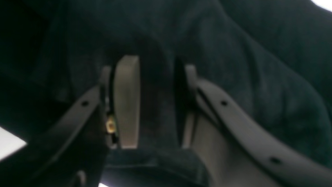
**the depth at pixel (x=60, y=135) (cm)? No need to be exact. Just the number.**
7

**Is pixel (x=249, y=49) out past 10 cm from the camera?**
Yes

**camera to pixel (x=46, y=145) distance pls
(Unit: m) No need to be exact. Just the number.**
0.06

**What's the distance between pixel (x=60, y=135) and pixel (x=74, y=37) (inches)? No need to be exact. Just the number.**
3

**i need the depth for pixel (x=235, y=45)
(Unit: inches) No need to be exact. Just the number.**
5

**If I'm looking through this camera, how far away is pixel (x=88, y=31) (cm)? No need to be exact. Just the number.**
13

